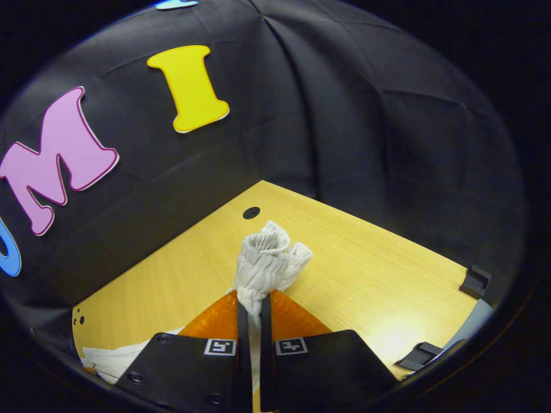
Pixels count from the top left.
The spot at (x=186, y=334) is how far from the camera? 0.066 m
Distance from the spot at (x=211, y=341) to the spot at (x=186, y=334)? 0.019 m
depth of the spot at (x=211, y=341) 0.060 m
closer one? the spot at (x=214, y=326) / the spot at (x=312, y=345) the spot at (x=312, y=345)
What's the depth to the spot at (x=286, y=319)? 0.089 m
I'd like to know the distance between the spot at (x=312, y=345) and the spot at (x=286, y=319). 0.033 m
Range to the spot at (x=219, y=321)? 0.086 m
